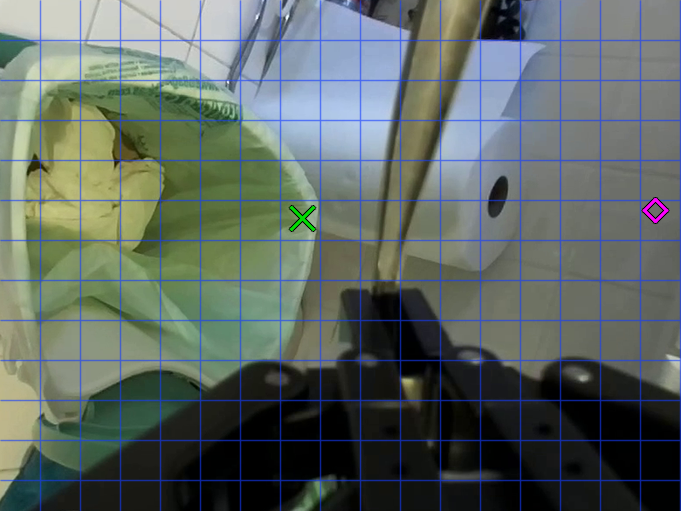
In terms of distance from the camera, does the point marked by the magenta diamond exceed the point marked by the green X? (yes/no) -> Yes.
